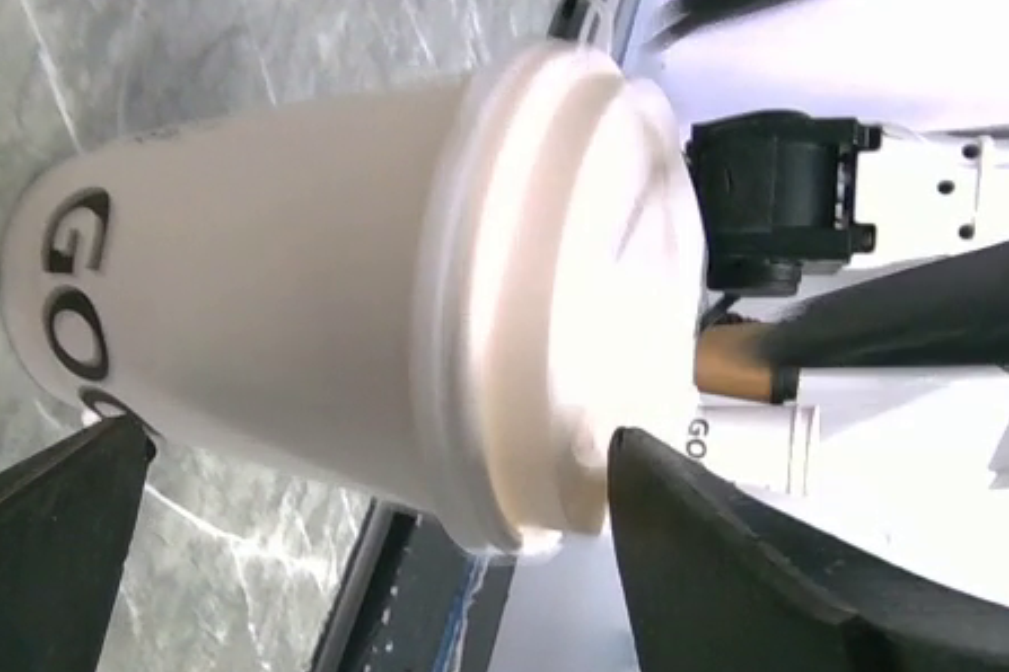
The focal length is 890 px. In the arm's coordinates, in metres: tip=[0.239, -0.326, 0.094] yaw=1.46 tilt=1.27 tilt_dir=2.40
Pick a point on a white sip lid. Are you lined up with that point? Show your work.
White sip lid: pixel (560, 273)
Spot straight below the gripper: (281, 435)
Offset right in the picture: about -0.013 m (measured parallel to the ground, though from here the point appears right of the landing spot)
Offset up in the picture: about 0.027 m
Picture right, in the arm's axes = (cos(yaw), sin(yaw)) = (cos(1.46), sin(1.46)) = (0.111, 0.994)
Picture up, in the arm's axes = (-sin(yaw), cos(yaw)) = (-0.994, 0.111)
Move = offset right * picture right + offset up * picture up = -0.013 * (0.111, 0.994) + 0.027 * (-0.994, 0.111) = (-0.028, -0.010) m
Target = tip + move = (0.239, -0.326) + (-0.028, -0.010) = (0.211, -0.336) m
Length of the move = sqrt((-0.028)^2 + (-0.010)^2) = 0.030 m
Lined up (within 0.02 m)? 0.030 >= 0.02, so no
